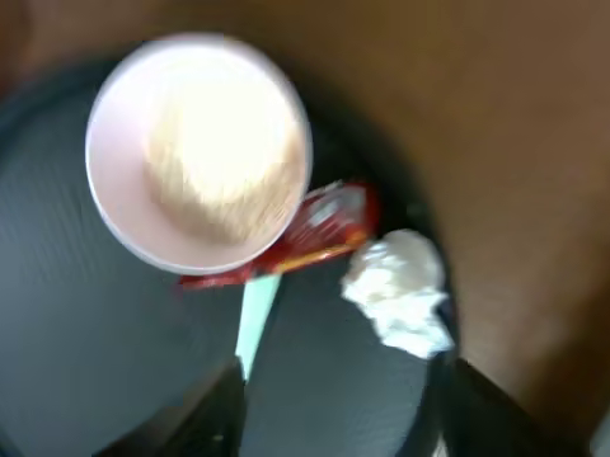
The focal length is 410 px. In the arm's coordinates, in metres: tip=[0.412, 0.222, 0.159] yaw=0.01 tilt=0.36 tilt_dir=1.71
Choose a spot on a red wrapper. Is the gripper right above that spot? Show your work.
Red wrapper: at (333, 226)
Where the gripper would land: (354, 271)
Offset right in the image ~ -0.012 m
Offset up in the image ~ 0.025 m
Image right, in the arm's axes = (cos(yaw), sin(yaw)) = (cos(0.01), sin(0.01)) = (1.000, 0.010)
Image up, in the arm's axes = (-sin(yaw), cos(yaw)) = (-0.010, 1.000)
Move = offset right * image right + offset up * image up = -0.012 * (1.000, 0.010) + 0.025 * (-0.010, 1.000) = (-0.012, 0.025) m
Target = tip + move = (0.412, 0.222) + (-0.012, 0.025) = (0.400, 0.247) m
Length of the move = sqrt((-0.012)**2 + 0.025**2) = 0.028 m
Lined up (within 0.02 m)? 0.028 >= 0.02, so no
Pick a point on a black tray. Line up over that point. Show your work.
Black tray: at (81, 344)
Where the gripper would land: (354, 271)
Offset right in the image ~ -0.190 m
Offset up in the image ~ -0.061 m
Image right, in the arm's axes = (cos(yaw), sin(yaw)) = (cos(0.01), sin(0.01)) = (1.000, 0.010)
Image up, in the arm's axes = (-sin(yaw), cos(yaw)) = (-0.010, 1.000)
Move = offset right * image right + offset up * image up = -0.190 * (1.000, 0.010) + (-0.061) * (-0.010, 1.000) = (-0.189, -0.063) m
Target = tip + move = (0.412, 0.222) + (-0.189, -0.063) = (0.223, 0.159) m
Length of the move = sqrt((-0.189)**2 + (-0.063)**2) = 0.199 m
Lined up before moving (within 0.02 m)? 0.199 >= 0.02, so no
